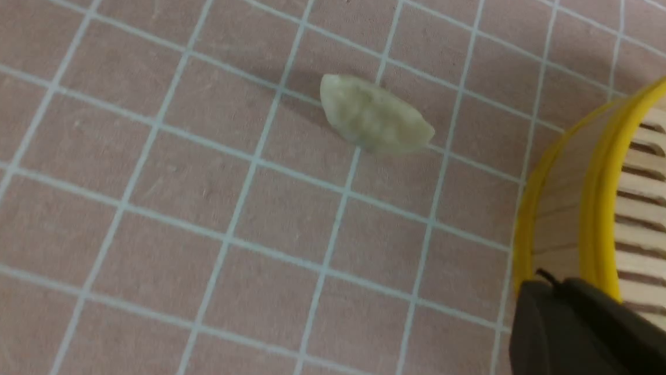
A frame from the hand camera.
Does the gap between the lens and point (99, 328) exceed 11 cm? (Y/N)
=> Y
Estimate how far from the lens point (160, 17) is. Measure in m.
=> 0.266 m
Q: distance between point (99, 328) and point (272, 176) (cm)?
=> 10.0 cm
